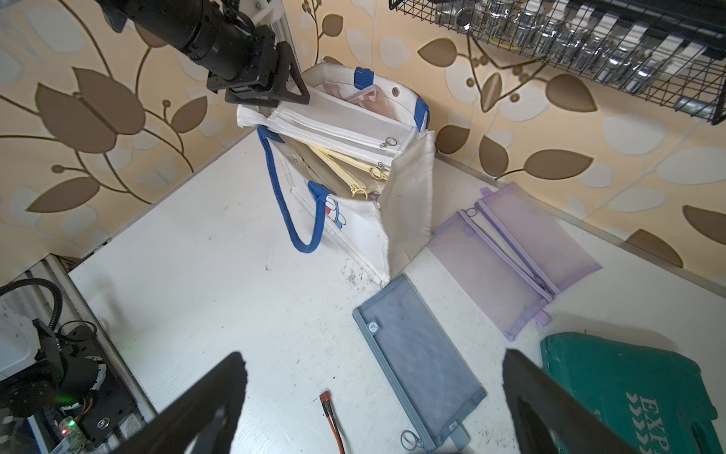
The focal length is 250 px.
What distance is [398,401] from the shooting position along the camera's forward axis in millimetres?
399

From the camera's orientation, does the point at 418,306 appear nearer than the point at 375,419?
No

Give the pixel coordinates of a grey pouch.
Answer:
[420,362]

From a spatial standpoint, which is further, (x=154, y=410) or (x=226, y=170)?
(x=226, y=170)

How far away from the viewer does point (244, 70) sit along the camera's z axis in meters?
0.32

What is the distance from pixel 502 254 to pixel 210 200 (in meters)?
0.67

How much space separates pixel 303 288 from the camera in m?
0.50

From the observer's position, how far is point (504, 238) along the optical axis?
52.3cm

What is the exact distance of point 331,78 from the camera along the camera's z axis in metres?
0.48

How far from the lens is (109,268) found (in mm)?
553

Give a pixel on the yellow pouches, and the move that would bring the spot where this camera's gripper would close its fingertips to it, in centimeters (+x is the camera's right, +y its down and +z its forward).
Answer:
(353, 169), offset (-2.3, -12.4, 28.0)

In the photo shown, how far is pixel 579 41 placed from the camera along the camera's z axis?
0.823 ft

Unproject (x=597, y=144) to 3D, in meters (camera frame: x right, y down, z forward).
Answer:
(0.406, -0.129, 0.451)

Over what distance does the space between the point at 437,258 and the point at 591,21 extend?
1.222ft

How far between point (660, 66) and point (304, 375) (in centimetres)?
55.9

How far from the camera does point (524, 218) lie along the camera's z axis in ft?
1.78

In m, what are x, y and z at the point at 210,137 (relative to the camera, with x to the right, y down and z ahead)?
(-0.470, -0.236, 0.754)

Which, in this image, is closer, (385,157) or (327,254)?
(385,157)

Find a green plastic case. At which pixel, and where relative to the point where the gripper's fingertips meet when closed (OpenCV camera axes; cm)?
(629, 392), offset (35.3, 16.6, 25.0)

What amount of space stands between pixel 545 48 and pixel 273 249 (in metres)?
0.53
